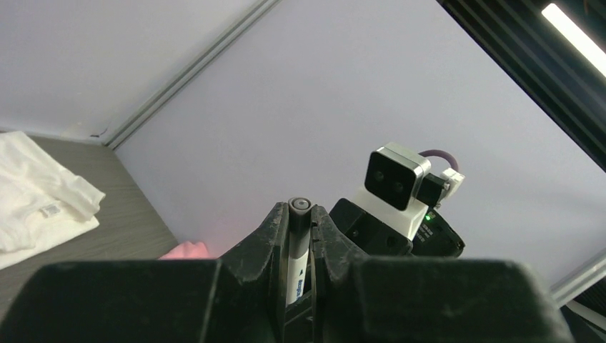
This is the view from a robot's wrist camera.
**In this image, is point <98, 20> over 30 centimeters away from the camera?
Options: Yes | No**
Yes

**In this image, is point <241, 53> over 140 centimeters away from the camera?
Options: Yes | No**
No

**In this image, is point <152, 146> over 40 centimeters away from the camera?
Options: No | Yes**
Yes

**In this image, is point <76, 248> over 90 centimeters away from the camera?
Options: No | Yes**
No

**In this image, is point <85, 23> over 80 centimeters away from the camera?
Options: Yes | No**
No

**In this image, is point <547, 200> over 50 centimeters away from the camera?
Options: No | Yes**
Yes

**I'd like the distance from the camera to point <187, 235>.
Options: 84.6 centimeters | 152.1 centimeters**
84.6 centimeters

